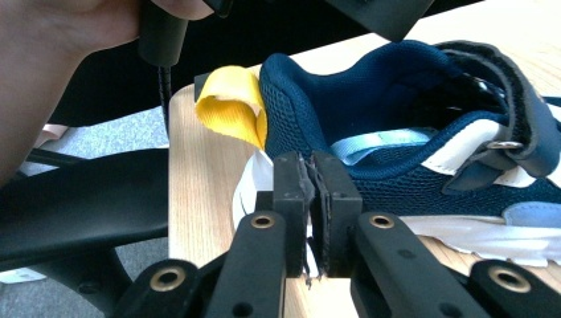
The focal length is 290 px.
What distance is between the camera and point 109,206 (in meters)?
0.230

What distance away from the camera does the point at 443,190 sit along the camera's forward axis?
12.2 cm

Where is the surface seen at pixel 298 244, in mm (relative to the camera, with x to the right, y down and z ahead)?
(5, 23, 76)

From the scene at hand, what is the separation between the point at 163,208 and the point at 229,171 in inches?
2.43

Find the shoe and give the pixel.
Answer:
(397, 100)

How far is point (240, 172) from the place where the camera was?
0.215 m

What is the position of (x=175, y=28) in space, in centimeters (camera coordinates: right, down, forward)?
(-6.0, -7.5, 16.5)

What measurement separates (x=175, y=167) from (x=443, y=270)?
21.0 cm

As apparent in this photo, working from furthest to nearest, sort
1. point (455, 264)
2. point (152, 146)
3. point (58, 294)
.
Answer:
point (152, 146) → point (58, 294) → point (455, 264)

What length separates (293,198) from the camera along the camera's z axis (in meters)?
0.076

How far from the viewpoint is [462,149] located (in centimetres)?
11.1

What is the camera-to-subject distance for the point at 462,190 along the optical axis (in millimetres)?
121

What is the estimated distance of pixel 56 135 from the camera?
4.033 feet

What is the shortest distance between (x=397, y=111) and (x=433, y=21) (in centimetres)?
20.2

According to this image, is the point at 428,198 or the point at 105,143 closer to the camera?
the point at 428,198

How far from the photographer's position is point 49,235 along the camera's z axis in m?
0.219

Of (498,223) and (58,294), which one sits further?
(58,294)

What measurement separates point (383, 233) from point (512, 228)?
0.113m
